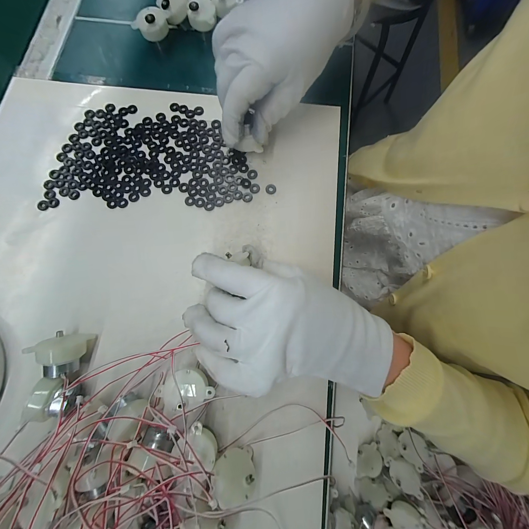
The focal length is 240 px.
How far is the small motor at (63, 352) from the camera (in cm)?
19.7
